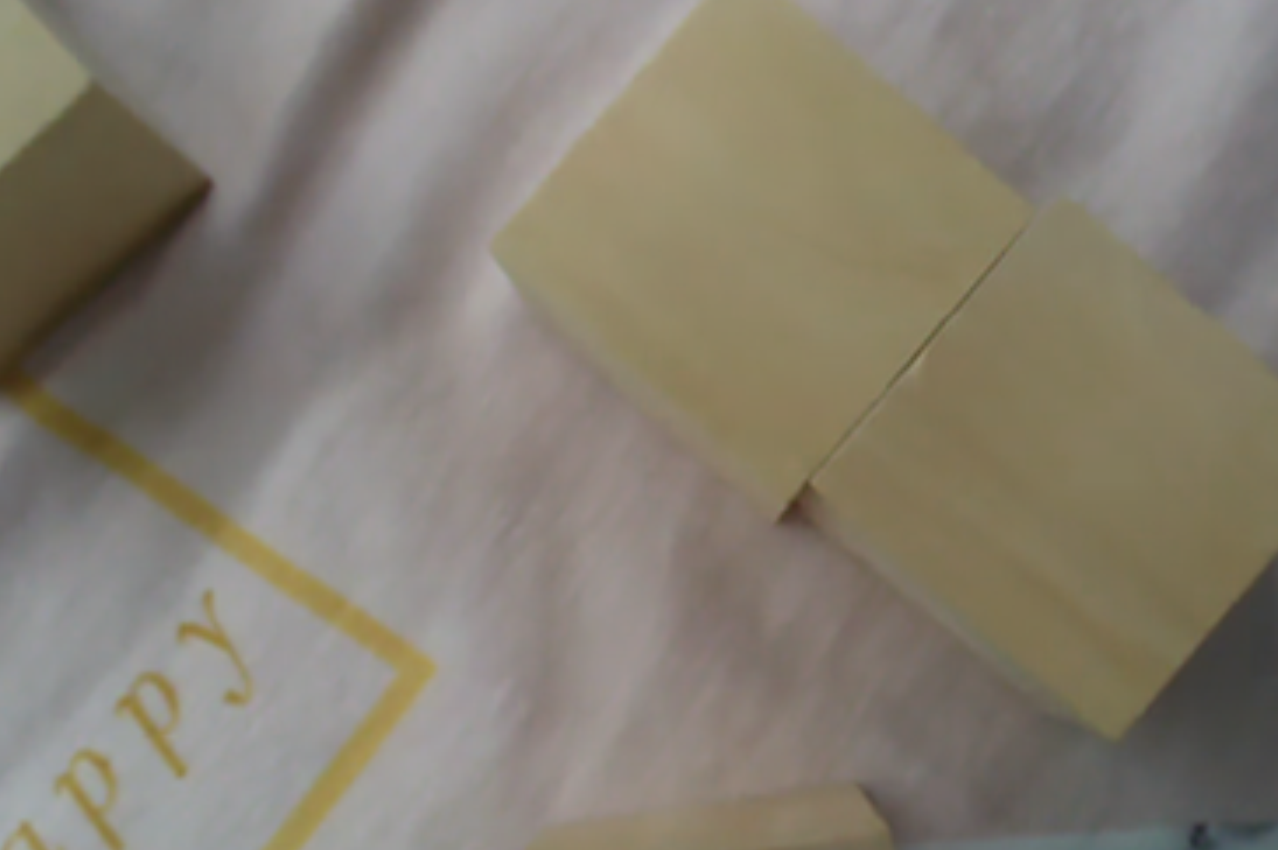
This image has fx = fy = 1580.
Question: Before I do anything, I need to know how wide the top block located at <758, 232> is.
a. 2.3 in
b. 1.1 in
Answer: a. 2.3 in

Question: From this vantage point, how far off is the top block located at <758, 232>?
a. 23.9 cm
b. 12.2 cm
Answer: a. 23.9 cm

